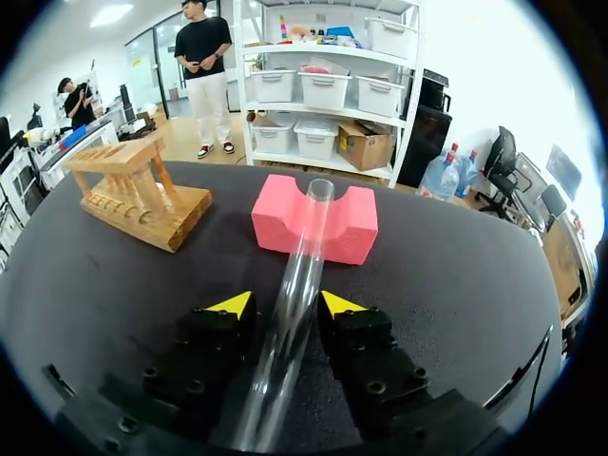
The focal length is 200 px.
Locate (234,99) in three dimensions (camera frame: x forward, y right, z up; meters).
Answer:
(2.867, -0.979, 2.075)

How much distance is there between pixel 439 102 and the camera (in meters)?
1.021

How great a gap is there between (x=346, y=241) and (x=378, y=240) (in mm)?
48

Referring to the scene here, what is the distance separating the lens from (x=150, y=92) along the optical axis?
2989 mm

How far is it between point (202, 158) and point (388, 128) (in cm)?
173.5

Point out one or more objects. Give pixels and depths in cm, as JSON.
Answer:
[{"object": "single pink foam block", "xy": [352, 229], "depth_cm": 11.6}]

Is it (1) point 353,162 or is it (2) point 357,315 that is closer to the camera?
(2) point 357,315

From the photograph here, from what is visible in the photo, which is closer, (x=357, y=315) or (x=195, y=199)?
(x=357, y=315)

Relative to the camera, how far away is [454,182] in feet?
3.343

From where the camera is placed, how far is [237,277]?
0.131 m

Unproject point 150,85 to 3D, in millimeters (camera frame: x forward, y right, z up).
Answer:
(2834, -3138, 3029)

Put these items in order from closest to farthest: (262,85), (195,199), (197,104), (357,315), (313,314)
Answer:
(357,315) → (313,314) → (195,199) → (262,85) → (197,104)

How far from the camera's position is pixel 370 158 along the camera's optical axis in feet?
4.182

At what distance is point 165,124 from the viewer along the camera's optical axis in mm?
2947

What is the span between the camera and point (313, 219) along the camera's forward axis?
0.445 ft

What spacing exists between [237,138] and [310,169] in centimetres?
113.8

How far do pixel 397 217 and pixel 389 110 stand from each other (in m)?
1.178

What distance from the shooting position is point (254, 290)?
0.125 metres
